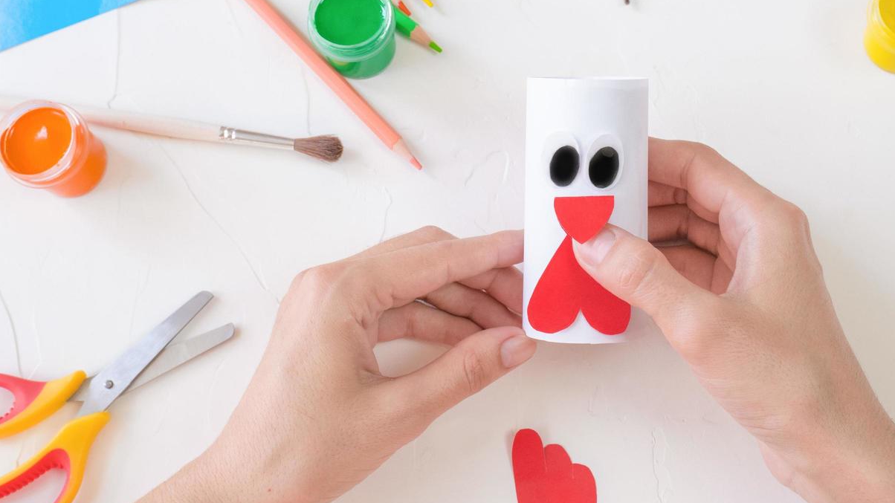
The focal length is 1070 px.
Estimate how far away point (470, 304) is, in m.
0.462
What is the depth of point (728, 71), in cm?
50.0
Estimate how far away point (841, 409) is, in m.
0.395
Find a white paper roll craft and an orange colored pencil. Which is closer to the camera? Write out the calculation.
White paper roll craft: at (580, 200), depth ≈ 39.4 cm
Orange colored pencil: at (284, 30), depth ≈ 48.5 cm
Comparison: 39.4 < 48.5
Closer: white paper roll craft
